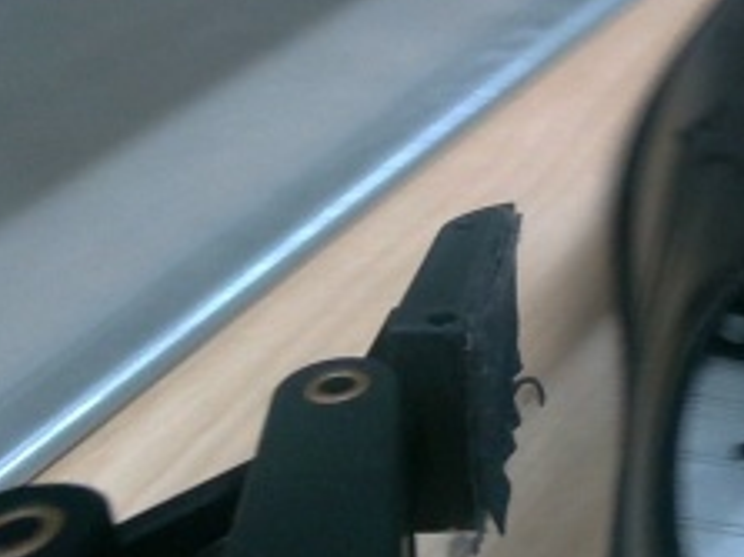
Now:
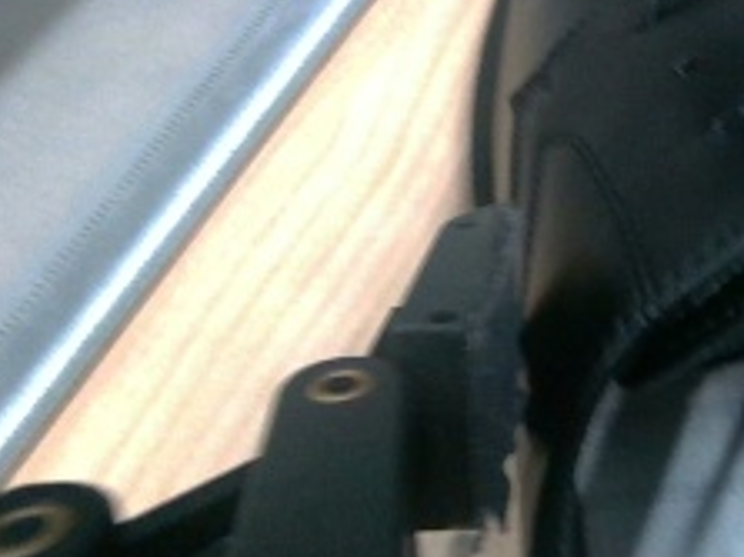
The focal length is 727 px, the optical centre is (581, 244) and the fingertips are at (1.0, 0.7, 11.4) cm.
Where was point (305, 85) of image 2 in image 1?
[463, 134]
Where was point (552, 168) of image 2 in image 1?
[711, 179]
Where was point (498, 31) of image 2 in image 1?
[666, 95]
